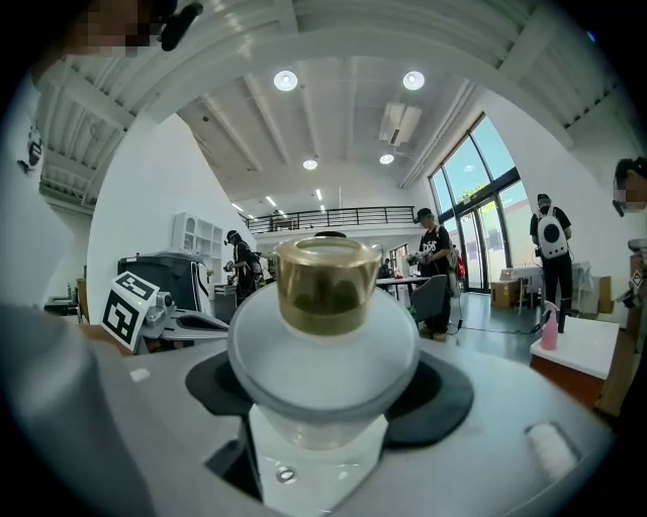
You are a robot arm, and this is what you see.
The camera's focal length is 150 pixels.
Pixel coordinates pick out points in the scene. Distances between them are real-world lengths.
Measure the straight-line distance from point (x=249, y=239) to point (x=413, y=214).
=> 20.5 feet.
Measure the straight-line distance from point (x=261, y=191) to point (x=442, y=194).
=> 23.0 feet.
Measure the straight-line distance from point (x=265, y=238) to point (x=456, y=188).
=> 22.4 feet.
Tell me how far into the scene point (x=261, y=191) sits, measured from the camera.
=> 19.6 feet.
